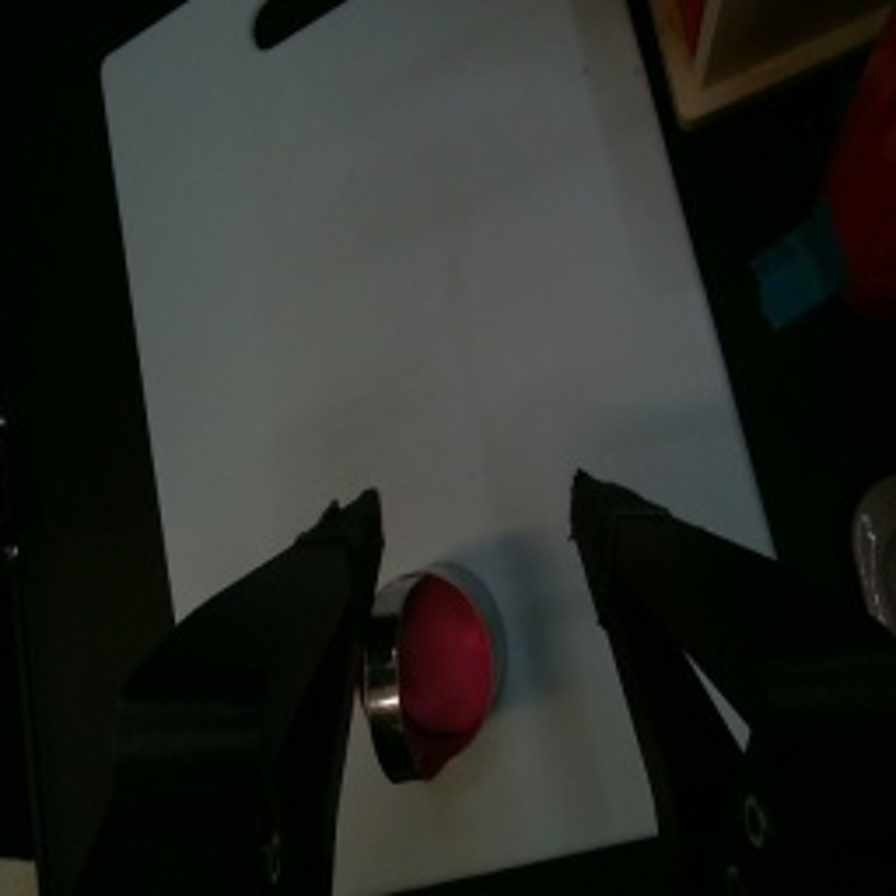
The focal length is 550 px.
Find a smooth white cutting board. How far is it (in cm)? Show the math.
Pixel: (435, 257)
Opposite edges: (159, 475), (720, 354)
Span in pixels = sqrt((720 - 159)**2 + (475 - 354)**2) = 574 px
True span ~ 25.6 cm
Depth = focal length * true span / span in pixels = 550 * 25.6 / 574 = 24.5 cm
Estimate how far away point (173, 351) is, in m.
0.28
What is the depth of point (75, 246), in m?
0.30
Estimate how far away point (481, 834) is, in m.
0.21
